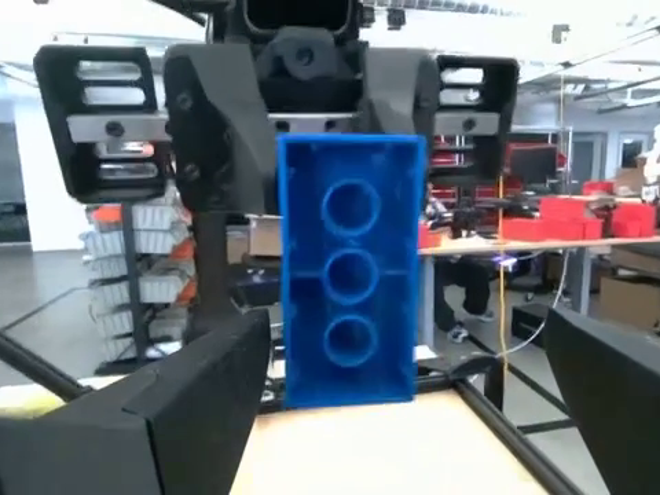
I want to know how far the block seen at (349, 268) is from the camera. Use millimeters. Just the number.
110
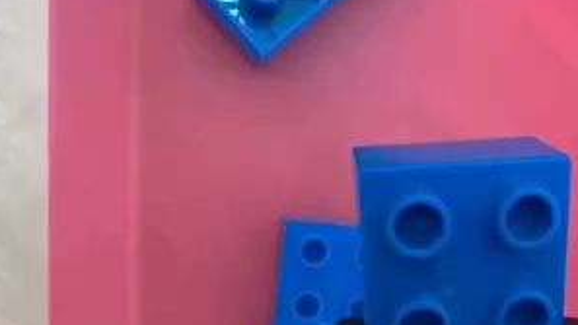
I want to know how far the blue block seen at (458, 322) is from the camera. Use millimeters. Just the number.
91
